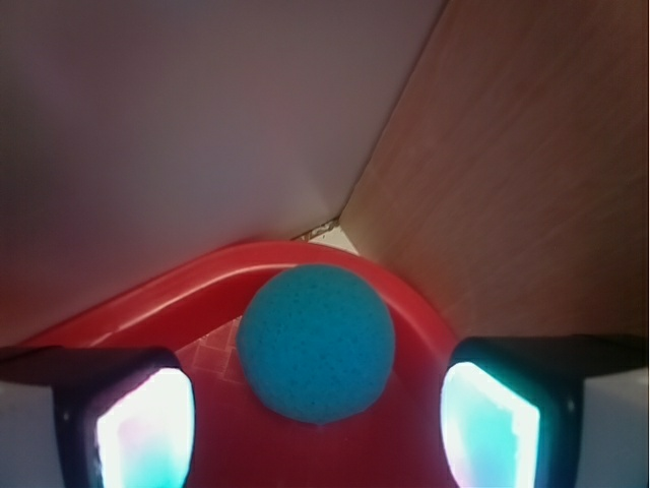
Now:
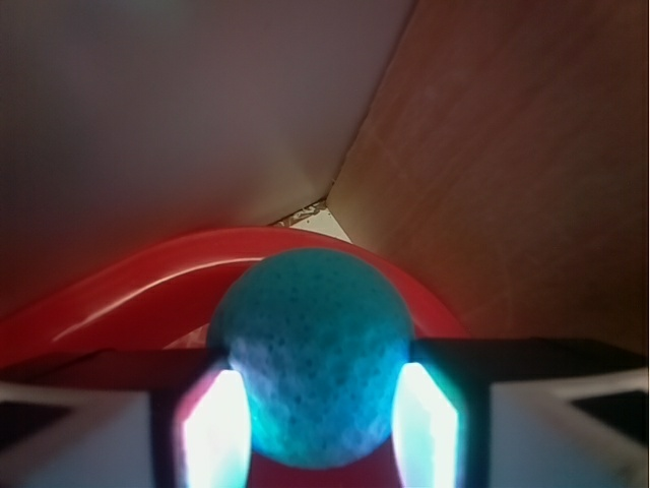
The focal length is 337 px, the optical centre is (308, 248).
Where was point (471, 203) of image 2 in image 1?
[442, 228]
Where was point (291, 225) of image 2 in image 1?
[310, 239]
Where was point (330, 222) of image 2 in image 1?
[341, 237]
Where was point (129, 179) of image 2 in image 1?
[204, 209]
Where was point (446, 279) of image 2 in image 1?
[428, 283]
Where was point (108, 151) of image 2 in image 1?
[196, 194]
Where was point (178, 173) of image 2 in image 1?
[235, 204]
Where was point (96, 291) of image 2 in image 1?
[170, 286]
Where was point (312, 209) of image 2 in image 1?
[327, 227]
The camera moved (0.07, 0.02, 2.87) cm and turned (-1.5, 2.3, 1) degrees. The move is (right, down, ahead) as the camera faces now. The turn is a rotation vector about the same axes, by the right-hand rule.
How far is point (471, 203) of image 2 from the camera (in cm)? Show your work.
Match in image 1: (442, 228)
Lens distortion: small
Without the rotation = (442, 228) rotated by (1.5, -2.3, -1) degrees = (426, 217)
Shift in x = 426 - 471 = -45 px
Pixels from centre = 426 - 308 = 118 px
Depth = (focal length · move right - pixels from centre · move ahead) / shift = (337 · 0.07 - 118 · 2.87) / (-45) = (23.59 - 338.66) / (-45) = -315.07 / (-45) = 7.0 cm
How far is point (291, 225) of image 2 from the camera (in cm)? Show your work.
Match in image 1: (310, 239)
Lens distortion: small
Without the rotation = (310, 239) rotated by (1.5, -2.3, -1) degrees = (296, 230)
Shift in x = 296 - 291 = 5 px, too small to triangulate
Depth ≈ 11.6 cm
